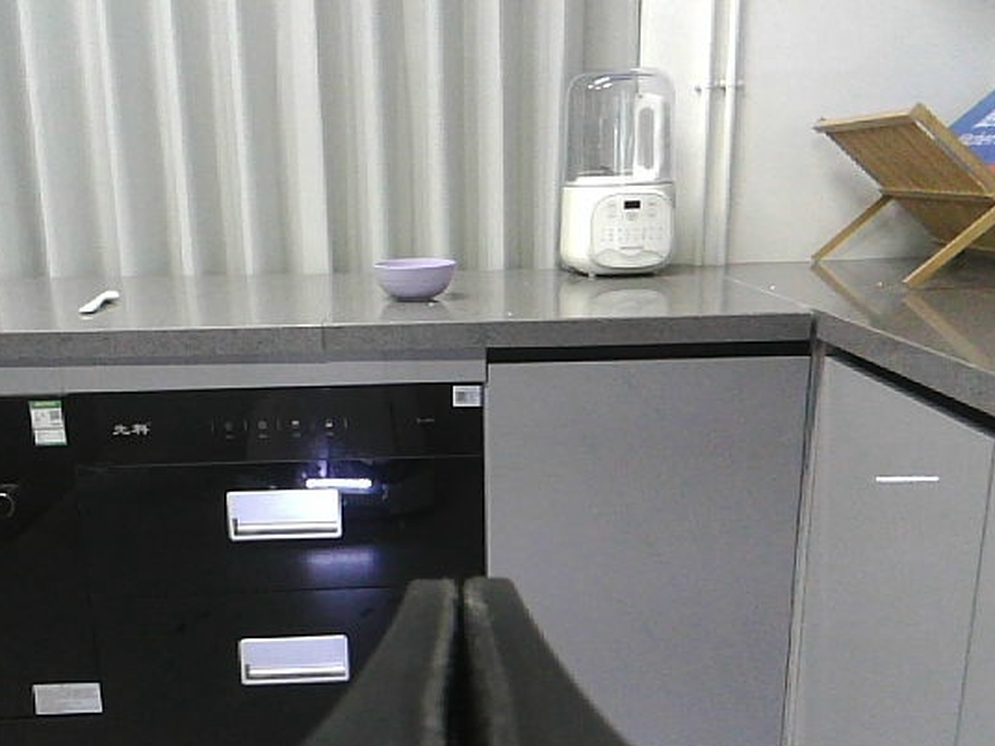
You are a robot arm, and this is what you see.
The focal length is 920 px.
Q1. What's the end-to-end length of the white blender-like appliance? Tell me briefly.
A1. Somewhere around 0.36 m.

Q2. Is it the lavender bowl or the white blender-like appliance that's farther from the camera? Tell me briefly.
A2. The white blender-like appliance is more distant.

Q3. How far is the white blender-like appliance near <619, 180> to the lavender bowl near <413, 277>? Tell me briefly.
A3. About 0.48 m, straight-line.

